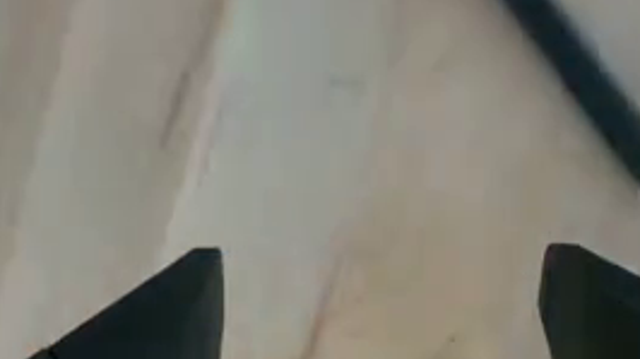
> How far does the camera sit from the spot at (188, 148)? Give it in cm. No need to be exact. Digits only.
21
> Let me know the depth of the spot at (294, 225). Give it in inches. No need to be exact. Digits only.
8
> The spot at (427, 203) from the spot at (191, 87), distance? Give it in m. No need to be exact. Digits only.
0.07
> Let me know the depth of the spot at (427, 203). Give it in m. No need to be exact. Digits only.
0.19
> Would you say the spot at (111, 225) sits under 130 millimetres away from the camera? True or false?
False
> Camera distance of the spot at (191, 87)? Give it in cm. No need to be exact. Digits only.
21
